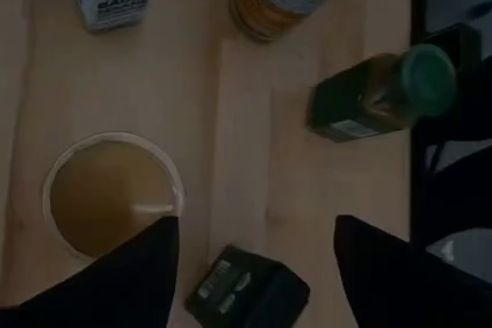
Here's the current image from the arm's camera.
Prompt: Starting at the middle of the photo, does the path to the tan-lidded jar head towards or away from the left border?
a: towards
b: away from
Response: a

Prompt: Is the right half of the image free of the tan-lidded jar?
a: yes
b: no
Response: a

